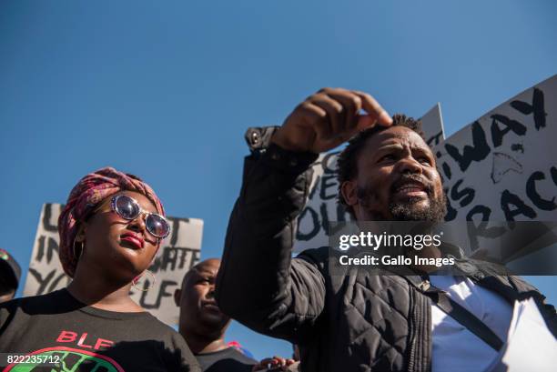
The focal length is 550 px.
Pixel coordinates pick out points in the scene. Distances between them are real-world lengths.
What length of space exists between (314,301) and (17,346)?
3.57 feet

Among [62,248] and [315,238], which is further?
[315,238]

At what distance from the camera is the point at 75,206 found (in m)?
2.53

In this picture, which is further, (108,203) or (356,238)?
(108,203)

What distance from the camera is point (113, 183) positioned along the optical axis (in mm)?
2604

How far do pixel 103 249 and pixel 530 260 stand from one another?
2.07 meters

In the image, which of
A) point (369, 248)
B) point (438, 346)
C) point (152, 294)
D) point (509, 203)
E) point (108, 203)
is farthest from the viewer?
point (152, 294)

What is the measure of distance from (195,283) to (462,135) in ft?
7.46

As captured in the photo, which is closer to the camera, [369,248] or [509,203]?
[369,248]

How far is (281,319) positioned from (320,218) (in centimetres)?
406

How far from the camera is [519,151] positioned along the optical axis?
3646mm

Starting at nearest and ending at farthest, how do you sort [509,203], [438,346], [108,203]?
[438,346] → [108,203] → [509,203]

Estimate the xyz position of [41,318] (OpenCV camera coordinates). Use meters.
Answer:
(-0.88, 0.49, 2.05)

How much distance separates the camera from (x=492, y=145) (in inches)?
152

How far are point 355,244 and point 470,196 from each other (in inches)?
83.7

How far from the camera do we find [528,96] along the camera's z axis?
370 centimetres

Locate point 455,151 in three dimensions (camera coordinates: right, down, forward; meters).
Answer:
(1.33, -0.26, 4.16)

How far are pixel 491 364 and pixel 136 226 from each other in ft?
5.06

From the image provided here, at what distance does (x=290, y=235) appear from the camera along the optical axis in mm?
1391

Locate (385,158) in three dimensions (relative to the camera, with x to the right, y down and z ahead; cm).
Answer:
(45, -12, 235)

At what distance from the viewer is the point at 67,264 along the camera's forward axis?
253 centimetres

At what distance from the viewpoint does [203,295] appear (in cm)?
388

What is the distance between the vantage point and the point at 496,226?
11.0ft
